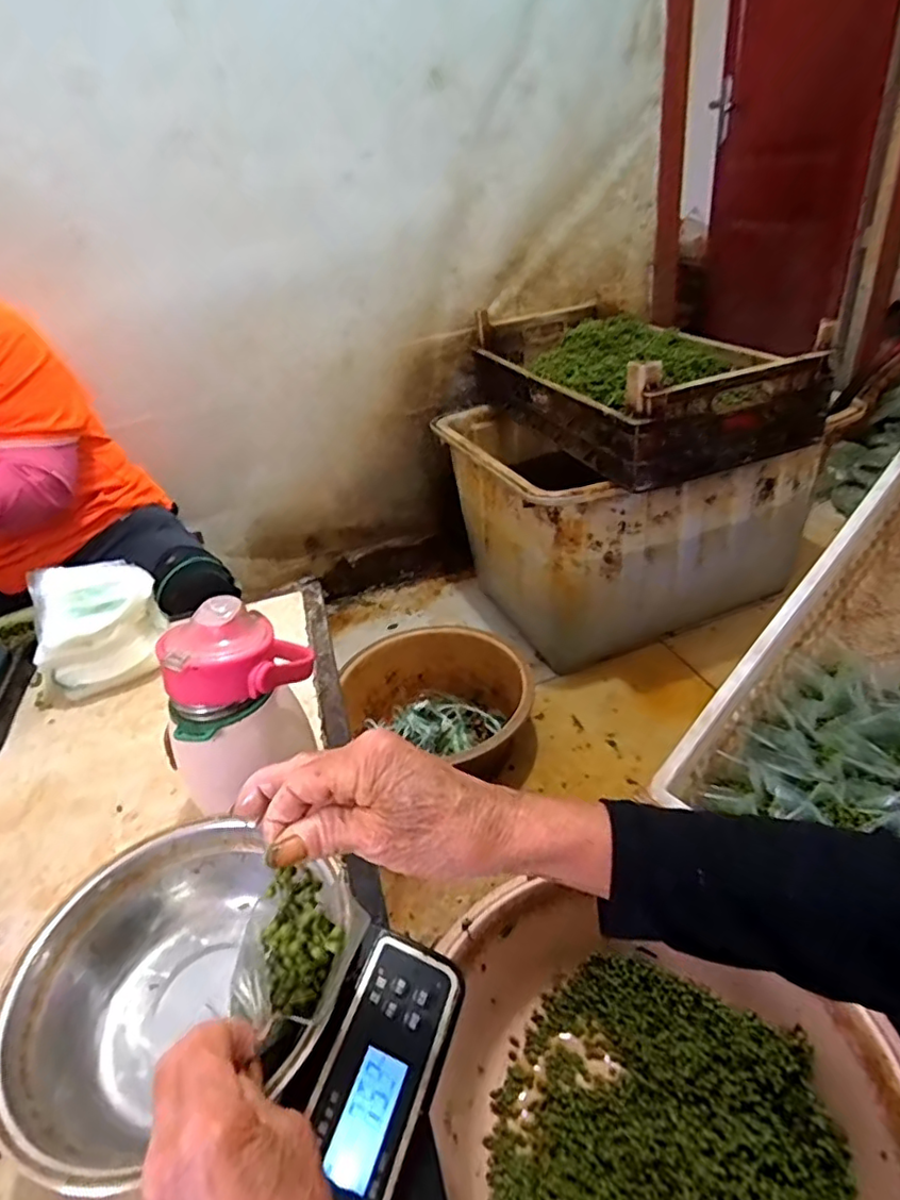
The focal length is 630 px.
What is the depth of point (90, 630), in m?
0.70
